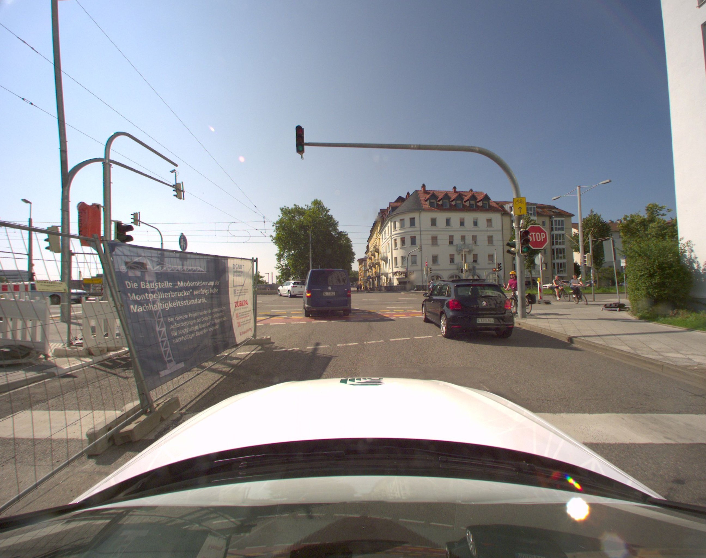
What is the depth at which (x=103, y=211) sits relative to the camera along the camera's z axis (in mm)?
6286

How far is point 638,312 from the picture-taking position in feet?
28.5

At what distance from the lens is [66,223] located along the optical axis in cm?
883

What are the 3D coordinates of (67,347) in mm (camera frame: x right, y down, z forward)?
(-5655, 1350, 5144)

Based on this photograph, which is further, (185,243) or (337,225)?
(337,225)

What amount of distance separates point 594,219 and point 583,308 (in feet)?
110

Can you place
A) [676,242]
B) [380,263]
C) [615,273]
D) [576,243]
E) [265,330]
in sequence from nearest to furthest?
[265,330], [676,242], [615,273], [576,243], [380,263]

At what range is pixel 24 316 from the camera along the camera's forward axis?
4.88 metres

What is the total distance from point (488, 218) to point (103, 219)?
178 ft

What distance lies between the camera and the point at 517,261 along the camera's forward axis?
49548 millimetres

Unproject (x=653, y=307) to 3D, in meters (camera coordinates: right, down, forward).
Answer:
(9.49, 0.95, 8.49)

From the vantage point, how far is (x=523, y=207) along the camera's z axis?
9.49 metres

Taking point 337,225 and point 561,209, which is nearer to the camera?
point 337,225

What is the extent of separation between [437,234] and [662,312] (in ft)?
135

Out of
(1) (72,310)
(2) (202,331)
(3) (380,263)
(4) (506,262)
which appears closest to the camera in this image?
(2) (202,331)

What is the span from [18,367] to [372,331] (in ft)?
22.2

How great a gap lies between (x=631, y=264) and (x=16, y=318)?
1658 cm

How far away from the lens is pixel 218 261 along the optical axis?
4866mm

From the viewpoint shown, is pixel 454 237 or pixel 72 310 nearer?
pixel 72 310

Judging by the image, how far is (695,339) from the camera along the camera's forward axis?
213 inches

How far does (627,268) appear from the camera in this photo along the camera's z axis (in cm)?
949

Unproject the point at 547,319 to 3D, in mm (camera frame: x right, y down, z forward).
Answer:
(6324, 1378, 8803)

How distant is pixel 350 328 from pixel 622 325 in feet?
24.3
